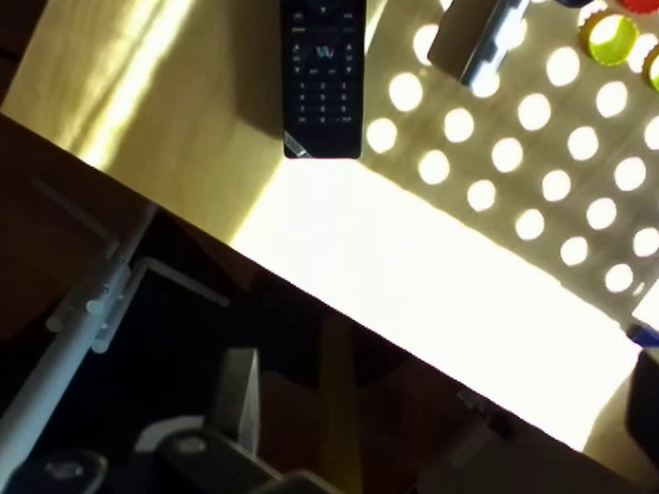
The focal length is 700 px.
**distance camera point (x=632, y=327)**
About 579 mm.

**distance camera point (x=27, y=259)**
About 1365 mm.

**distance camera the white stand @ (x=60, y=360)**
About 741 mm.

**distance camera point (x=105, y=4)**
About 479 mm.

